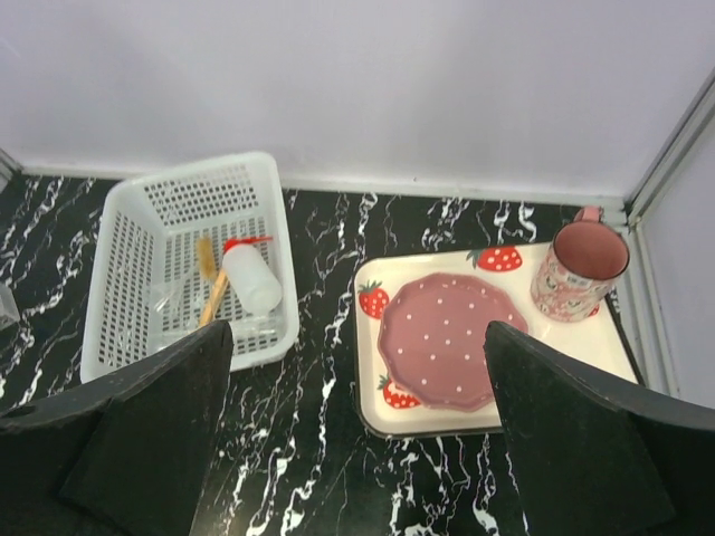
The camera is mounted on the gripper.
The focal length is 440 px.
> If I'm looking through this camera, how far away is the surface at (152, 458)?
9.2 centimeters from the camera.
> If I'm looking through this camera, how far away is the surface at (268, 77)?
62.3 centimeters from the camera.
> If I'm looking through this camera, how far away is the surface at (545, 489)?
10.0 centimeters from the camera.
> If I'm looking through this camera, how far away is the surface at (114, 457)?
7.8 centimeters from the camera.
